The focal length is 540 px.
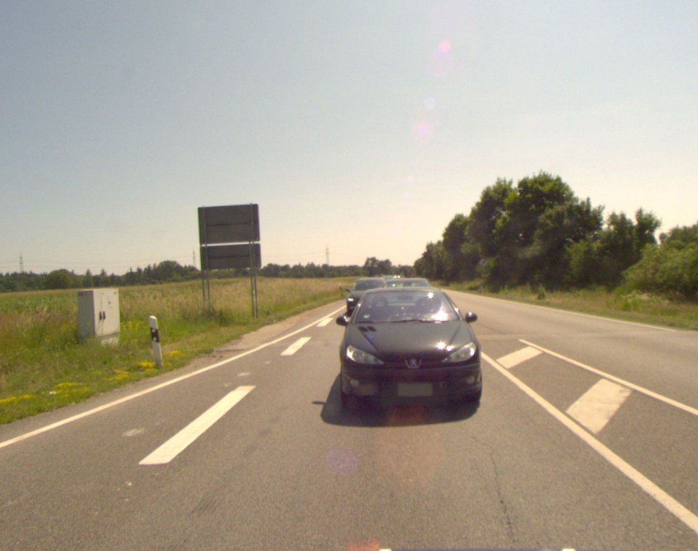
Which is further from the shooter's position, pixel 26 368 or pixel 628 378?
pixel 26 368

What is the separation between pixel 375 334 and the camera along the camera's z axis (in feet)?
21.4

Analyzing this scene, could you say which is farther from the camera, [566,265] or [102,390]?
[566,265]

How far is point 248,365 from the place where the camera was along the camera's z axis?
1069 cm

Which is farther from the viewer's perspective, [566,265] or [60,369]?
[566,265]

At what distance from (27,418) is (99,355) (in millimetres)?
4818

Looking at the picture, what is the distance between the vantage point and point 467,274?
67.7 metres

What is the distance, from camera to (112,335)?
44.0 feet

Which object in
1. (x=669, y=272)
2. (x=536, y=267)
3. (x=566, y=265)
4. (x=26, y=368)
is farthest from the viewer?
(x=536, y=267)

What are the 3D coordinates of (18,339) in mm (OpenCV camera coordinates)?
(-7249, 1411, 12549)

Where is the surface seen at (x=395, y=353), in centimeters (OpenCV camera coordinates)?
(54, 87, 597)

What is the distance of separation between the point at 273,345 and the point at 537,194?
3801 centimetres

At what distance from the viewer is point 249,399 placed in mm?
7794

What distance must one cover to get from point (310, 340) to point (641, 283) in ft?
60.6

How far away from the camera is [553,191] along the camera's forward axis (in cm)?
4521

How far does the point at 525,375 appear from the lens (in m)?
8.50

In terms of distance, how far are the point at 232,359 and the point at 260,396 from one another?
455 centimetres

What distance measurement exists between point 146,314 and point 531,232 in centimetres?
3531

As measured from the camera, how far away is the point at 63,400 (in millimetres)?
8138

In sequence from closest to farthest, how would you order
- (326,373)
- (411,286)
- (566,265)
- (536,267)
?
(326,373) → (411,286) → (566,265) → (536,267)

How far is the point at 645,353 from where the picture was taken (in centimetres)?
1006

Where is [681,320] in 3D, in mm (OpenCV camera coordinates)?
(10381, 1397, 16142)

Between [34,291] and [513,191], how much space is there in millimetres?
57901
